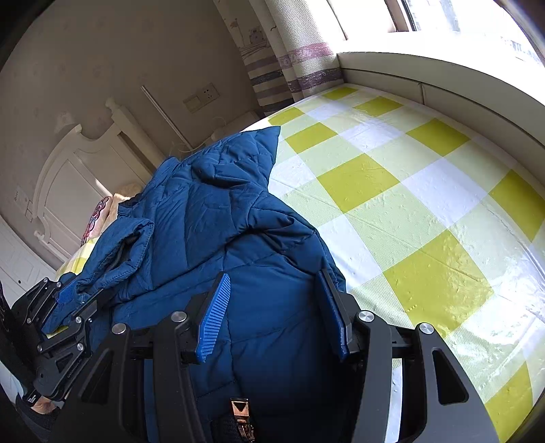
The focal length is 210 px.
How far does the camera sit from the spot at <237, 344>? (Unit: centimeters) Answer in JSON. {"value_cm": 10.4}
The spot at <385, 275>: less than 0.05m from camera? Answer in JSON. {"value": false}
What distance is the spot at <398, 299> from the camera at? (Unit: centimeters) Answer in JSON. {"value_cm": 9.8}
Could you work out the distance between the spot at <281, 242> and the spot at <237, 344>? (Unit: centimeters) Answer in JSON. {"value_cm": 6.9}
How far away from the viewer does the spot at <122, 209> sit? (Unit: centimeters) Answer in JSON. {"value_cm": 37.7}
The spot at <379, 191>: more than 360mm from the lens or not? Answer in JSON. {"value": false}
